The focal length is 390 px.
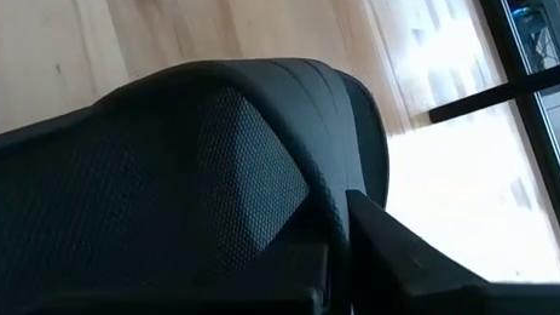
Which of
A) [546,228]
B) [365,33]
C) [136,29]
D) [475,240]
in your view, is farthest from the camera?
[546,228]

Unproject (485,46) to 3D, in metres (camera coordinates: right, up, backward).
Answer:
(0.216, 0.116, -0.394)

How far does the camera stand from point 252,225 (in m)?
0.124

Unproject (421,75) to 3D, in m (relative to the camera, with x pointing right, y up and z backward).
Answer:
(0.105, 0.061, -0.284)

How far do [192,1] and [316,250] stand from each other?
13.2 cm

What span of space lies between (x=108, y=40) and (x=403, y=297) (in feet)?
0.420

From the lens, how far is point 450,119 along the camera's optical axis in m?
0.283

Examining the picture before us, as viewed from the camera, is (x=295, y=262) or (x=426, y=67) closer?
(x=295, y=262)

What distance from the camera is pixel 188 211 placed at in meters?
0.122

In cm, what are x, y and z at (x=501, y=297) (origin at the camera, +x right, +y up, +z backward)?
(2.0, -1.3, -3.5)

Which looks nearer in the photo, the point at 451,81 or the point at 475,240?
the point at 475,240

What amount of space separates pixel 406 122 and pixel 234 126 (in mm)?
164

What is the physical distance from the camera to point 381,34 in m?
0.261

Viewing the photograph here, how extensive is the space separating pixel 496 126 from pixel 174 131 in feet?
1.119

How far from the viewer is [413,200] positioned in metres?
0.239

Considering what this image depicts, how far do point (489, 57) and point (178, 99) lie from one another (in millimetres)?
378

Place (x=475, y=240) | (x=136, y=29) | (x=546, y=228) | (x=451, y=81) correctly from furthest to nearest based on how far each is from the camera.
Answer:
(x=546, y=228) → (x=451, y=81) → (x=475, y=240) → (x=136, y=29)

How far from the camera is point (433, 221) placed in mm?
249

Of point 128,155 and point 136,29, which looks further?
point 136,29

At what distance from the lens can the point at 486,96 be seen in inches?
10.44

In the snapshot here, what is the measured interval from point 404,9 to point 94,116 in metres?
0.251

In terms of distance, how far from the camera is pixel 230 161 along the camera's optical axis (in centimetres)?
12.5

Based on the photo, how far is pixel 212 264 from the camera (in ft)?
0.396
